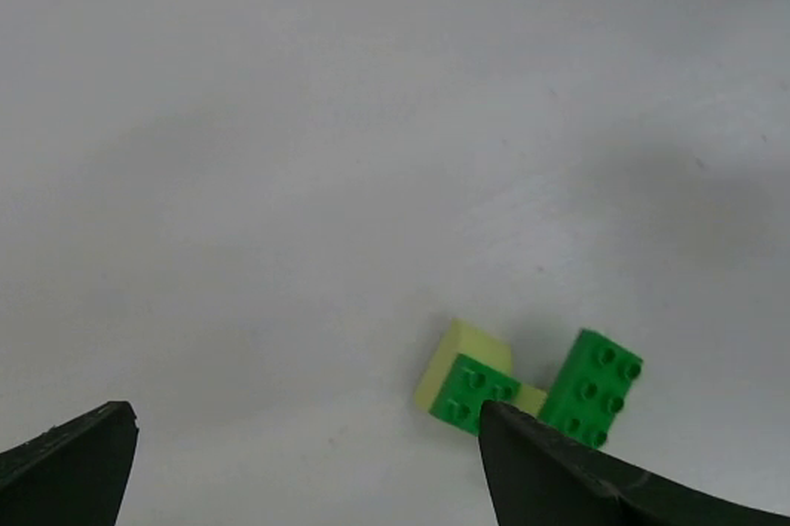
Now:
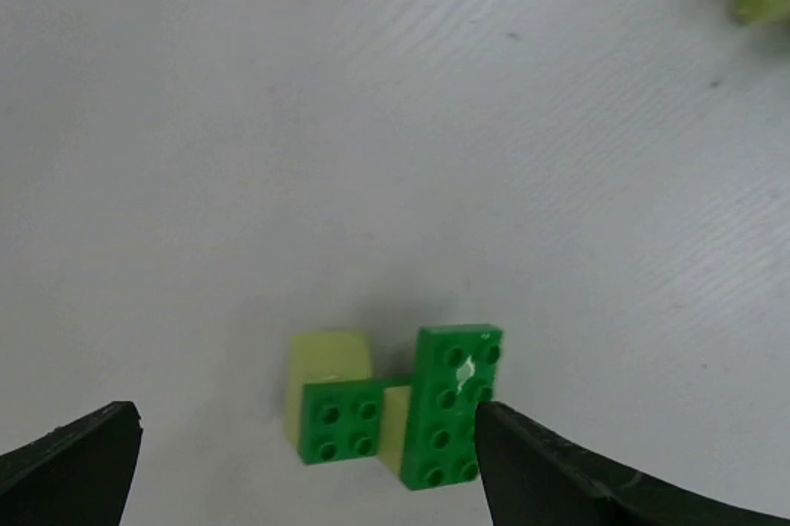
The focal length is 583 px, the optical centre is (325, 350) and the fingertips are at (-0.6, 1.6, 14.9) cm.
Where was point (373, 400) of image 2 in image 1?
[511, 385]
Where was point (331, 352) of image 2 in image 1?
[481, 343]
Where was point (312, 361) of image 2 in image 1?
[465, 342]
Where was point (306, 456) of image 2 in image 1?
[441, 414]
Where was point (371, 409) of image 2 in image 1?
[508, 392]
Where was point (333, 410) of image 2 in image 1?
[481, 376]
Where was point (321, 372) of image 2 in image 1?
[472, 352]
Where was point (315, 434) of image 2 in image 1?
[457, 393]
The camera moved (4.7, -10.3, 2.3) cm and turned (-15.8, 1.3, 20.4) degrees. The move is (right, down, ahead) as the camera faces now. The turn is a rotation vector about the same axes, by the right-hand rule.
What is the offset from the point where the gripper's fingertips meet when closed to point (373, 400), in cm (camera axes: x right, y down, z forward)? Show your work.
In image 1: (511, 385)
Lens distortion: small
Corrected for the turn = (511, 385) rotated by (15.8, -1.3, -20.4) degrees = (475, 158)
Disparity in y = 158 - 400 = -242 px
Pixels from centre = 158 - 350 = -192 px
Depth = (focal length × move down - pixels from centre × move ahead) / disparity = (583 × (-10.3) - (-192) × 2.3) / (-242) = (-6004.9 - (-441.6)) / (-242) = -5563.3 / (-242) = 23.0 cm
Right of the camera = (x - centre x) × depth / focal length = (373 - 325) × 23.0 / 583 = 1.9 cm
Down from the camera = (y - centre y) × depth / focal length = (400 - 350) × 23.0 / 583 = 2.0 cm
From the fingertips = (right, down, depth) - fingertips = (1.9, 2.0, 23.0) - (-0.6, 1.6, 14.9) = (2.5, 0.4, 8.1) cm
Between the fingers? no
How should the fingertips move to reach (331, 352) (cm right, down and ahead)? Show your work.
In image 1: (481, 343)
Lens distortion: small
Corrected for the turn = (481, 343) rotated by (15.8, -1.3, -20.4) degrees = (433, 126)
Disparity in y = 126 - 352 = -226 px
Pixels from centre = 126 - 350 = -224 px
Depth = (focal length × move down - pixels from centre × move ahead) / disparity = (583 × (-10.3) - (-224) × 2.3) / (-226) = (-6004.9 - (-515.2)) / (-226) = -5489.7 / (-226) = 24.3 cm
Right of the camera = (x - centre x) × depth / focal length = (331 - 325) × 24.3 / 583 = 0.3 cm
Down from the camera = (y - centre y) × depth / focal length = (352 - 350) × 24.3 / 583 = 0.1 cm
From the fingertips = (right, down, depth) - fingertips = (0.3, 0.1, 24.3) - (-0.6, 1.6, 14.9) = (0.9, -1.5, 9.4) cm
Between the fingers? no
